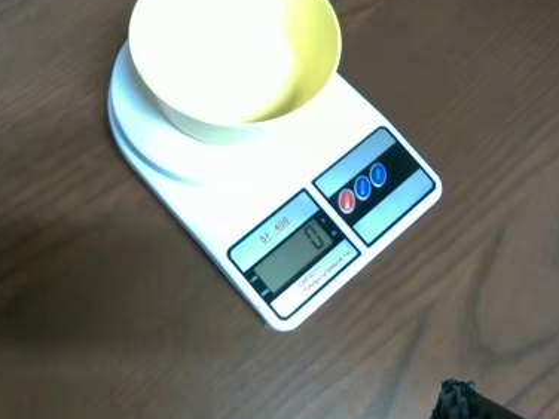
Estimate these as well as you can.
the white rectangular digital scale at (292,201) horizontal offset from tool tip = Right by 2.1 in
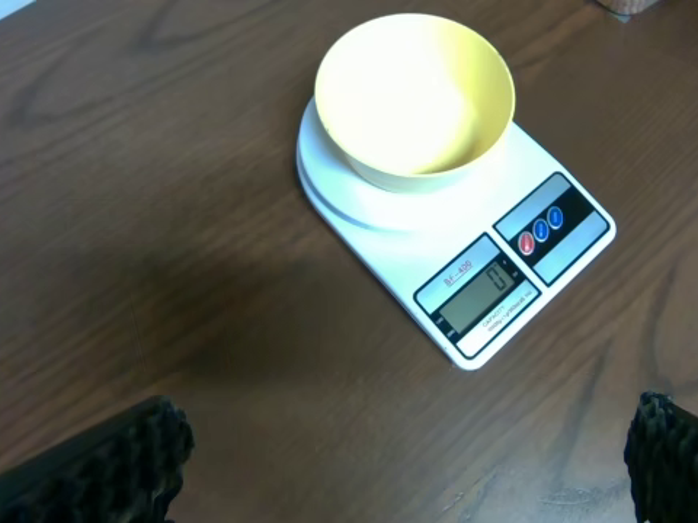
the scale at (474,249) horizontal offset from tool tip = Right by 1.6 in
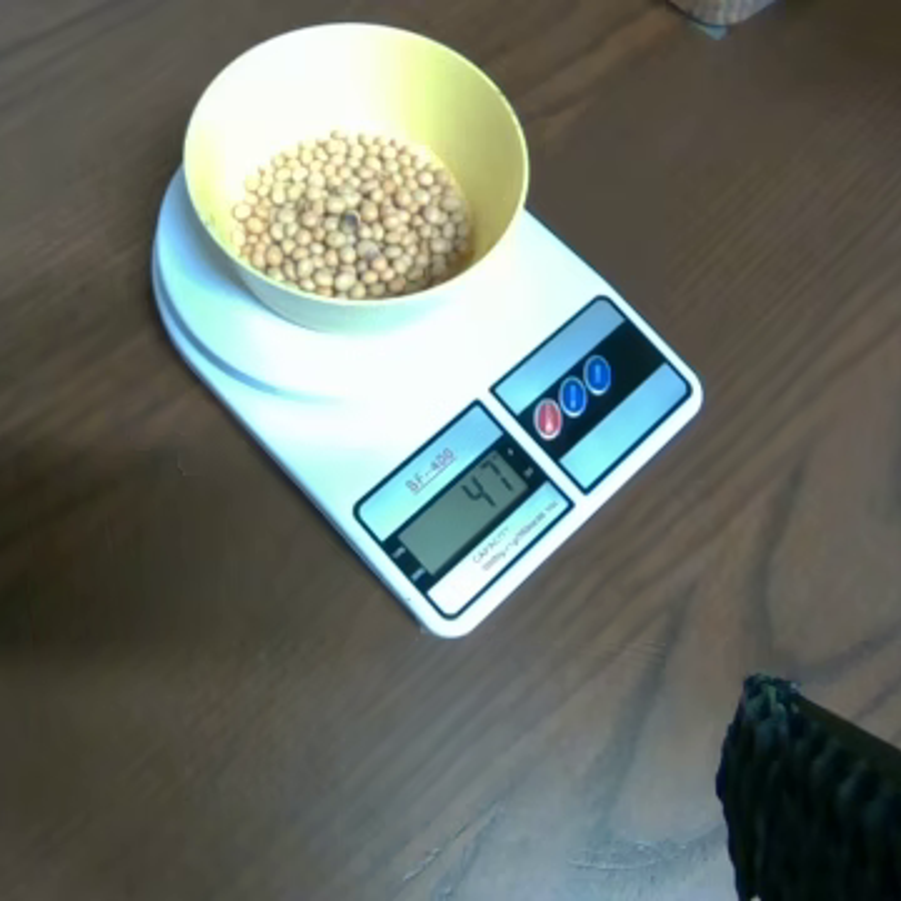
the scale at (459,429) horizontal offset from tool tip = Right by 1.6 in
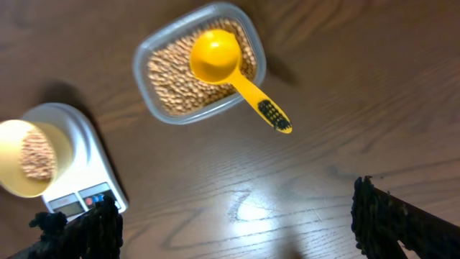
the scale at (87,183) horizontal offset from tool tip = Left by 9.6 in
